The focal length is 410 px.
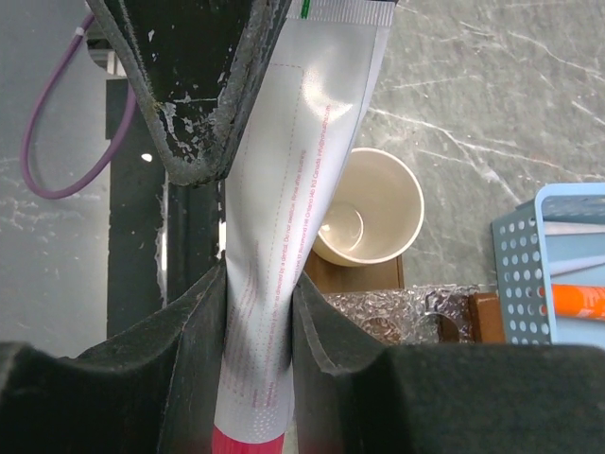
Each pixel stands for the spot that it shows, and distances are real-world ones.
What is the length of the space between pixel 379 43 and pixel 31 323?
39.6 cm

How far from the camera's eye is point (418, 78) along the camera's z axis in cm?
45.2

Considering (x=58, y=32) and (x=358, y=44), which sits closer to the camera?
(x=358, y=44)

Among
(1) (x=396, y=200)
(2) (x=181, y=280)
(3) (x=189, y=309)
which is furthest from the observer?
(2) (x=181, y=280)

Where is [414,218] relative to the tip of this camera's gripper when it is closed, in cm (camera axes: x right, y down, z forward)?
(9.4, -2.4, 14.5)

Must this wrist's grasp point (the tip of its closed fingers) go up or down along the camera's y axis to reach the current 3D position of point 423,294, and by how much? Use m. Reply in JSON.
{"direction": "down", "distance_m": 0.034}

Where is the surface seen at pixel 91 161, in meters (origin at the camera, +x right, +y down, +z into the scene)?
(-0.211, -0.066, 0.394)

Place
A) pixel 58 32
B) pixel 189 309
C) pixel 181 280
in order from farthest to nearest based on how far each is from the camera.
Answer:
pixel 58 32
pixel 181 280
pixel 189 309

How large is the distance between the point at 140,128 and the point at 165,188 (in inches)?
2.74

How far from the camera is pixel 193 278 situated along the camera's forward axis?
1.274 feet

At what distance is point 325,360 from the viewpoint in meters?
0.071

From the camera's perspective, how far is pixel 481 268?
42.3cm

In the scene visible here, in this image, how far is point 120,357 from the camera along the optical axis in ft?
0.223

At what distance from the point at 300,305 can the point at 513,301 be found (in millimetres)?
346

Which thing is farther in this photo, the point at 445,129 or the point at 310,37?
the point at 445,129

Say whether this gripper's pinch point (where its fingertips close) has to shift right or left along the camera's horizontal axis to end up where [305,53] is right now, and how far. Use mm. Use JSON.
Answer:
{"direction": "right", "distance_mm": 17}

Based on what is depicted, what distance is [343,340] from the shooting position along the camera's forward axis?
3.27 inches

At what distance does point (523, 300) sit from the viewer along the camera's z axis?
0.373 metres

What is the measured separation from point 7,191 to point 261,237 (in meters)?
0.385

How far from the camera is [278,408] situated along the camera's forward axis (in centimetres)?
13.3

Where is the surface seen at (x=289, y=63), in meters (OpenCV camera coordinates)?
(-0.004, -0.045, 0.113)

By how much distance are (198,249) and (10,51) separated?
29.0 cm

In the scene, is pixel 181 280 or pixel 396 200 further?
pixel 181 280

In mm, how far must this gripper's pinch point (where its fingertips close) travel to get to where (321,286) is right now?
231

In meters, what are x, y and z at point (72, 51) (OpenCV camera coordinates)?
(-0.240, -0.183, 0.408)

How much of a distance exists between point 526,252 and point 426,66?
22.3 cm

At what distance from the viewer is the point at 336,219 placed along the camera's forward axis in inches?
15.11
